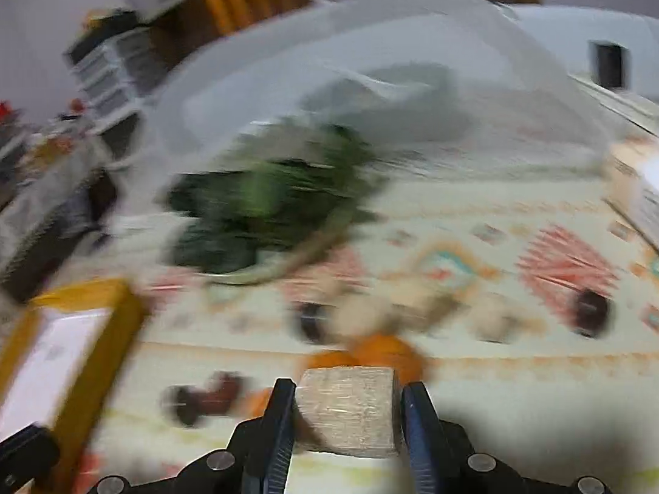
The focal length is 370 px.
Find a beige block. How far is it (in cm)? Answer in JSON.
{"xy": [348, 417], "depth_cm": 10.8}
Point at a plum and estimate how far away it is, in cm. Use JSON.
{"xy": [590, 310], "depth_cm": 17.8}
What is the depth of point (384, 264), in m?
0.29
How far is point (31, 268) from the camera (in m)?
1.25
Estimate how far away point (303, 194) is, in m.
0.29
